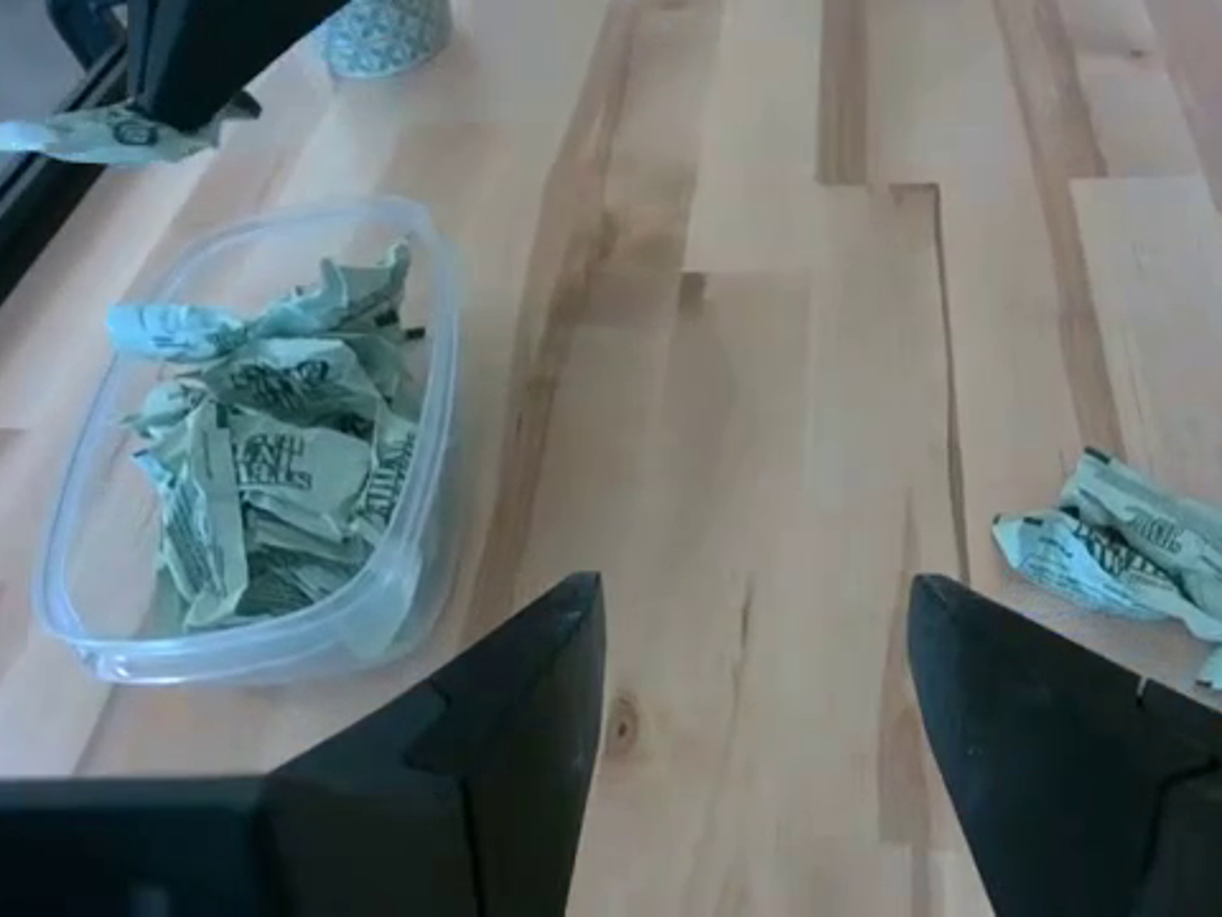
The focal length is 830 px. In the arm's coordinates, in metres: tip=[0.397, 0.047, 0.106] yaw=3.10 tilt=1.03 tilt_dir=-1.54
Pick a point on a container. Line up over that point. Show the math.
Container: pixel (255, 258)
Going straight down, the gripper lands at: (784, 817)
Gap right in the image ~ -0.188 m
Gap up in the image ~ 0.206 m
Image right, in the arm's axes = (cos(yaw), sin(yaw)) = (cos(3.10), sin(3.10)) = (-0.999, 0.042)
Image up, in the arm's axes = (-sin(yaw), cos(yaw)) = (-0.042, -0.999)
Move = gap right * image right + gap up * image up = -0.188 * (-0.999, 0.042) + 0.206 * (-0.042, -0.999) = (0.179, -0.214) m
Goal = tip + move = (0.397, 0.047) + (0.179, -0.214) = (0.576, -0.167) m
Distance to move = sqrt(0.179**2 + (-0.214)**2) = 0.279 m
Already lined up (within 0.02 m)? 0.279 >= 0.02, so no
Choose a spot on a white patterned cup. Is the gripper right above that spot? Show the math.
White patterned cup: pixel (385, 36)
Going straight down, the gripper lands at: (784, 817)
Gap right in the image ~ -0.150 m
Gap up in the image ~ 0.319 m
Image right, in the arm's axes = (cos(yaw), sin(yaw)) = (cos(3.10), sin(3.10)) = (-0.999, 0.042)
Image up, in the arm's axes = (-sin(yaw), cos(yaw)) = (-0.042, -0.999)
Move = gap right * image right + gap up * image up = -0.150 * (-0.999, 0.042) + 0.319 * (-0.042, -0.999) = (0.136, -0.325) m
Goal = tip + move = (0.397, 0.047) + (0.136, -0.325) = (0.533, -0.278) m
Distance to move = sqrt(0.136**2 + (-0.325)**2) = 0.352 m
Lined up (within 0.02 m)? 0.352 >= 0.02, so no
